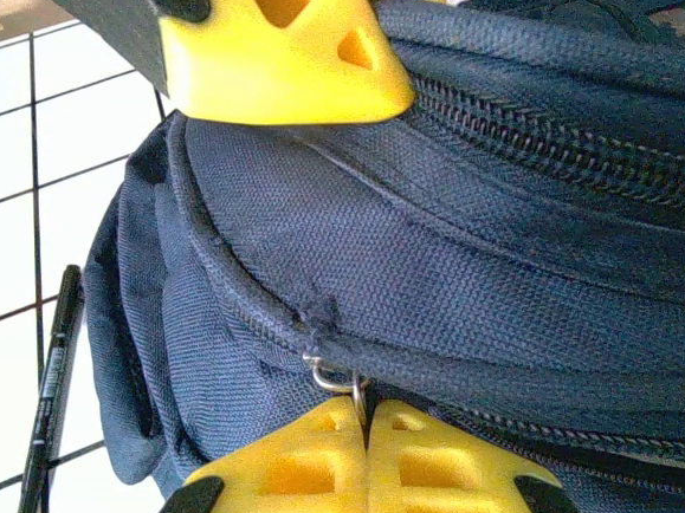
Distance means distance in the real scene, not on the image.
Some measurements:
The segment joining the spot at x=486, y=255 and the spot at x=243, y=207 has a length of 45 millimeters.
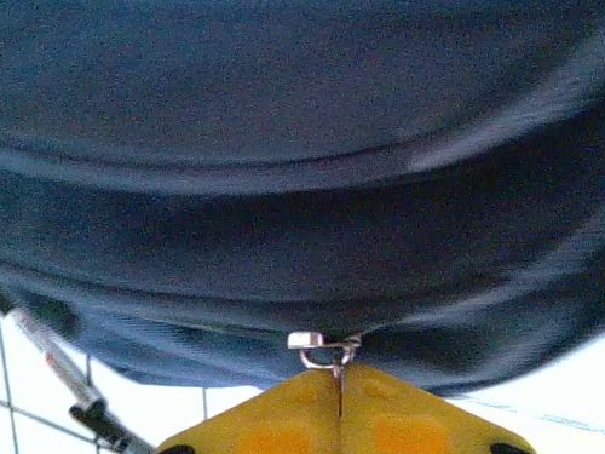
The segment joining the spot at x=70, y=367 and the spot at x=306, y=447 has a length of 313 millimeters.
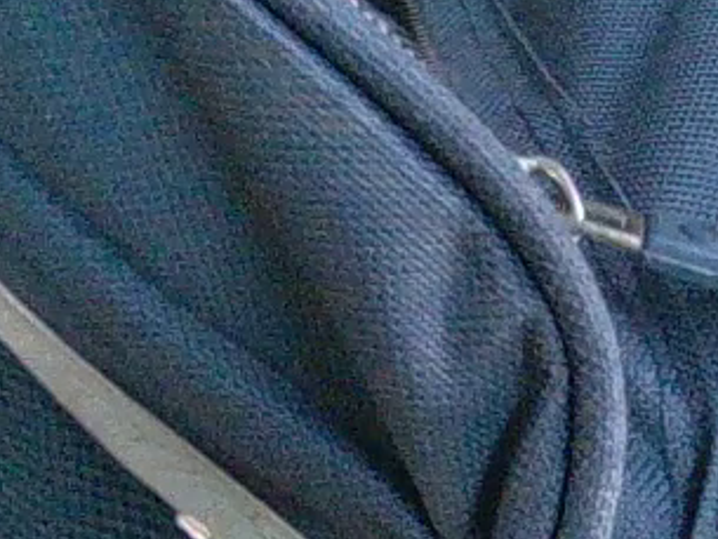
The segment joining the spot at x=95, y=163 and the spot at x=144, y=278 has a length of 13 millimeters.
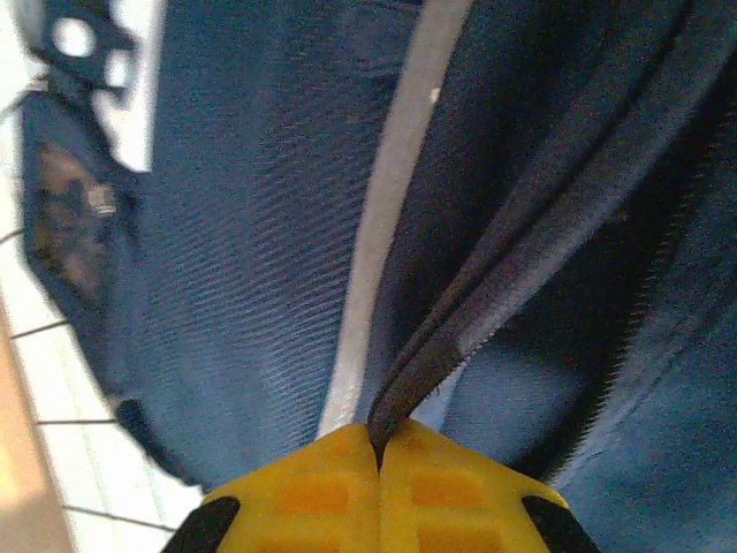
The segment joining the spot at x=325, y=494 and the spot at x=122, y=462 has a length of 435 millimeters.
